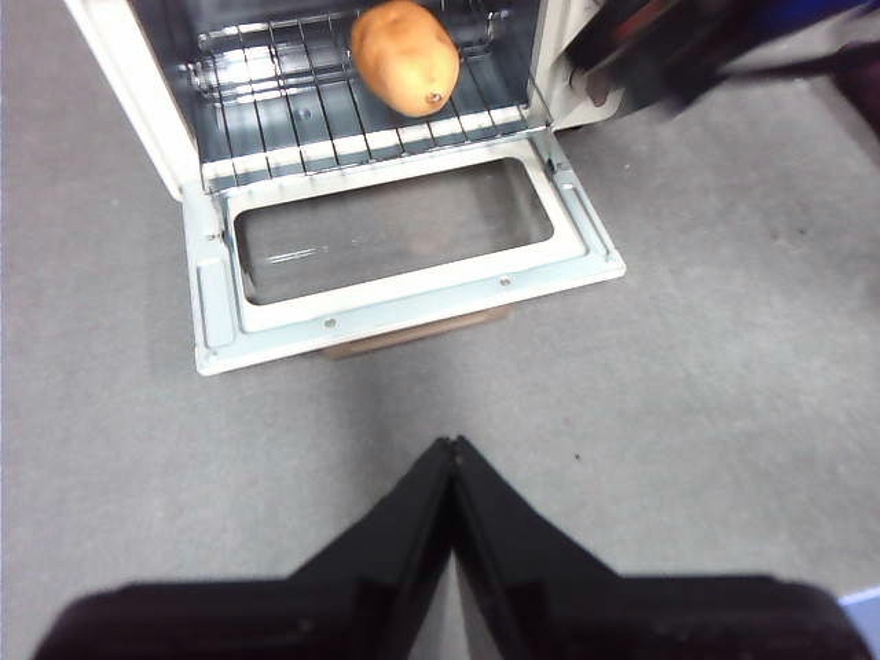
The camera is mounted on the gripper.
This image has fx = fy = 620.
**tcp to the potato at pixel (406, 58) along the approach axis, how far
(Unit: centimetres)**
34.0

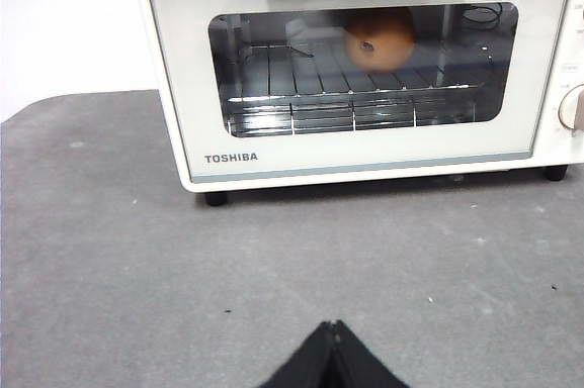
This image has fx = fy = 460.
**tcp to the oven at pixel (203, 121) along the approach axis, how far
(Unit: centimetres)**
25.5

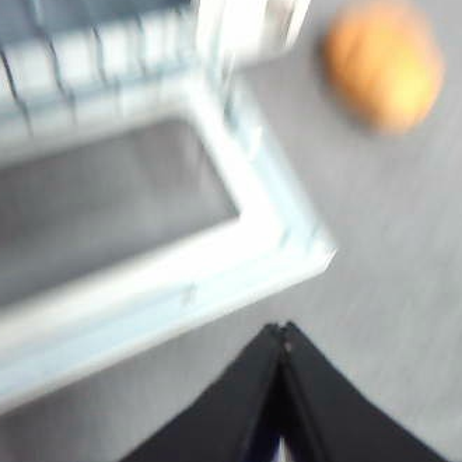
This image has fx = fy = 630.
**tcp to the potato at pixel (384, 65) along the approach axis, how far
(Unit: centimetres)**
32.3

